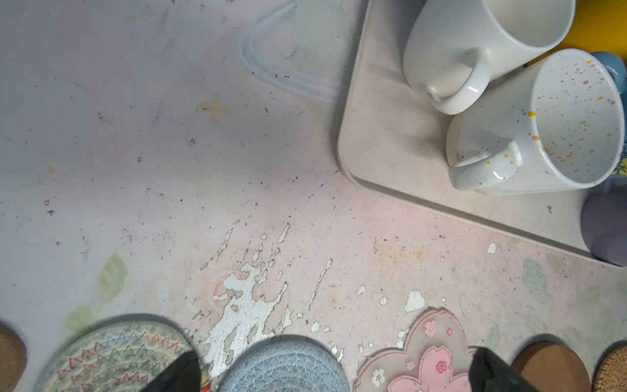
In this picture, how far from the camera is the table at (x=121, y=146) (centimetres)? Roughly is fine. About 21 cm.
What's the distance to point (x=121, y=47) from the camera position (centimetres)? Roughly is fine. About 21 cm.
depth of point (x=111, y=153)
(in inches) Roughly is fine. About 8 in.
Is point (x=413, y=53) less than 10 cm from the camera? No.
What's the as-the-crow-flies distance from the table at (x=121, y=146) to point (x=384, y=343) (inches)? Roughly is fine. About 10 in.
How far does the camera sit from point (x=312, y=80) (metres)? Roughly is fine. About 0.24 m.
